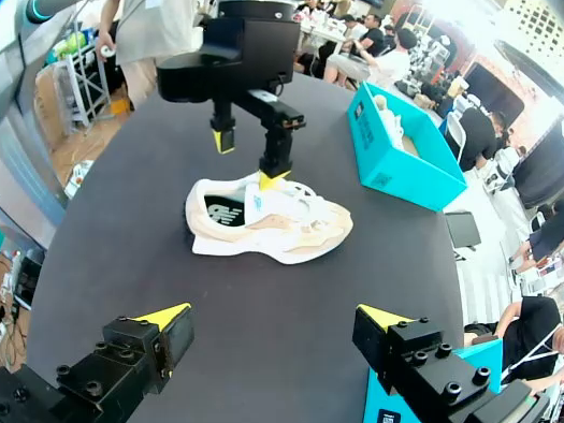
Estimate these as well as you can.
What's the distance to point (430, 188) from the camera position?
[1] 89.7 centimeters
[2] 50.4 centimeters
[2] 50.4 centimeters
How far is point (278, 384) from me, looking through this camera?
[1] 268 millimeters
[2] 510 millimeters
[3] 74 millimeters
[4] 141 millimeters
[1] 268 millimeters
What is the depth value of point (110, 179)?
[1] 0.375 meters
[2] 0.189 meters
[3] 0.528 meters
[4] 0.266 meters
[1] 0.375 meters
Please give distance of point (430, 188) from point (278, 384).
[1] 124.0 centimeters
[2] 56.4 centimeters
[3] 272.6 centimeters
[2] 56.4 centimeters
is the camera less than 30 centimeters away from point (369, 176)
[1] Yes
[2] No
[2] No
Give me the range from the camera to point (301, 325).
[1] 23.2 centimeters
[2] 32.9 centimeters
[2] 32.9 centimeters
